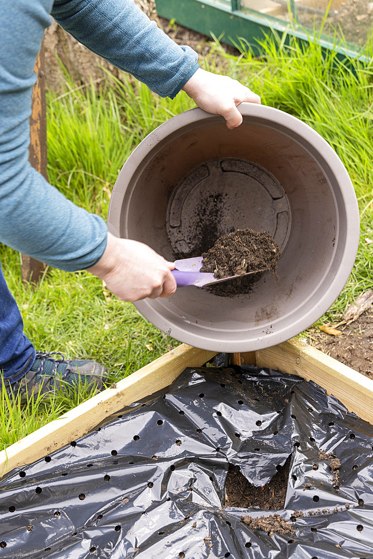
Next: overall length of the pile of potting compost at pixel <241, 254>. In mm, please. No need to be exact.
That's around 128 millimetres.
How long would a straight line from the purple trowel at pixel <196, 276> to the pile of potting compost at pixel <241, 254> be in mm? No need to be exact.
I get 88 millimetres.
